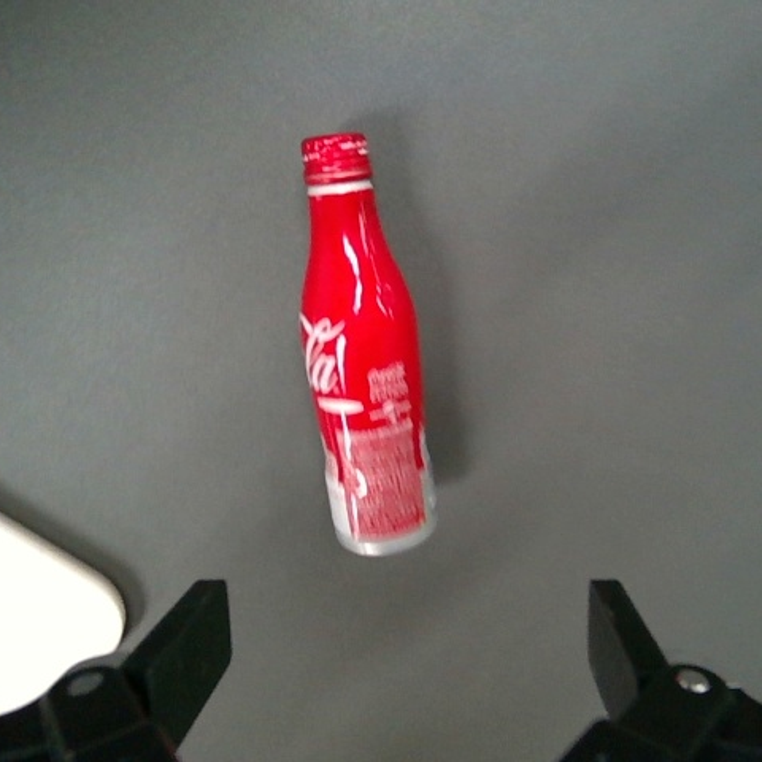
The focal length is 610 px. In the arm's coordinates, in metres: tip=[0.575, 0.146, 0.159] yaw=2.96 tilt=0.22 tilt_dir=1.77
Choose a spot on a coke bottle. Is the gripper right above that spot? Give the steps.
Coke bottle: pixel (365, 404)
Going straight down, the gripper lands at: (396, 424)
Offset right in the picture ≈ -0.012 m
Offset up in the picture ≈ 0.011 m
Picture right, in the arm's axes = (cos(yaw), sin(yaw)) = (cos(2.96), sin(2.96)) = (-0.984, 0.181)
Picture up, in the arm's axes = (-sin(yaw), cos(yaw)) = (-0.181, -0.984)
Move = offset right × picture right + offset up × picture up = -0.012 × (-0.984, 0.181) + 0.011 × (-0.181, -0.984) = (0.010, -0.013) m
New position = tip + move = (0.575, 0.146) + (0.010, -0.013) = (0.585, 0.133) m
Distance to move = √(0.010² + (-0.013)²) = 0.016 m
Lined up (within 0.02 m)? 0.016 < 0.02, so yes
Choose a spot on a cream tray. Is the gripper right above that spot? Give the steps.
Cream tray: pixel (5, 569)
Going straight down, the gripper lands at: (396, 424)
Offset right in the picture ≈ -0.212 m
Offset up in the picture ≈ -0.094 m
Picture right, in the arm's axes = (cos(yaw), sin(yaw)) = (cos(2.96), sin(2.96)) = (-0.984, 0.181)
Picture up, in the arm's axes = (-sin(yaw), cos(yaw)) = (-0.181, -0.984)
Move = offset right × picture right + offset up × picture up = -0.212 × (-0.984, 0.181) + (-0.094) × (-0.181, -0.984) = (0.226, 0.054) m
New position = tip + move = (0.575, 0.146) + (0.226, 0.054) = (0.801, 0.200) m
Distance to move = √(0.226² + 0.054²) = 0.232 m
Lined up (within 0.02 m)? 0.232 ≥ 0.02, so no
